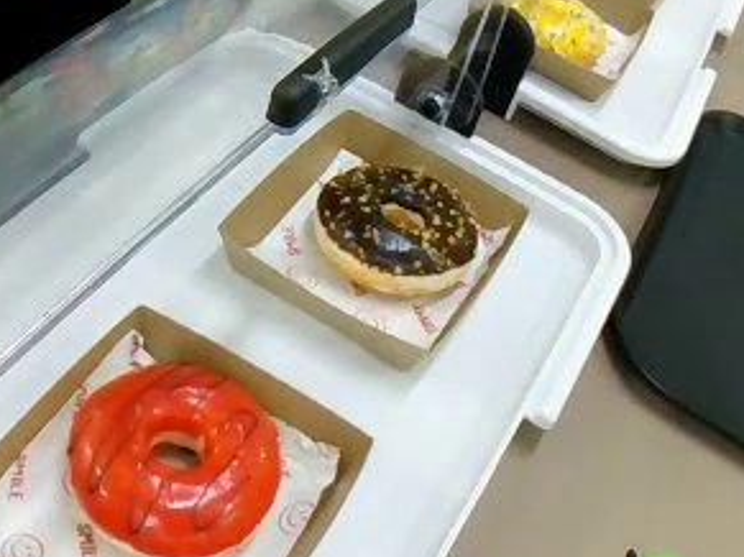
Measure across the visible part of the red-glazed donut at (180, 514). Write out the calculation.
Physical span ≈ 9.1 cm
Edges: (70, 463), (279, 463)
Apparent span = 279 − 70 = 209 px
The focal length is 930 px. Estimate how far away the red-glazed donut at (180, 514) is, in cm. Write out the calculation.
Depth = focal length × physical span / apparent span = 930 × 9.1 / 209 = 40.5 cm
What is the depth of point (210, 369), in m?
0.436
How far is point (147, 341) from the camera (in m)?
0.442
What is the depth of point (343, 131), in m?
0.571
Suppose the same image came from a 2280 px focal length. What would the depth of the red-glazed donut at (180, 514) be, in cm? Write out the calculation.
Depth = focal length × physical span / apparent span = 2280 × 9.1 / 209 = 99.3 cm
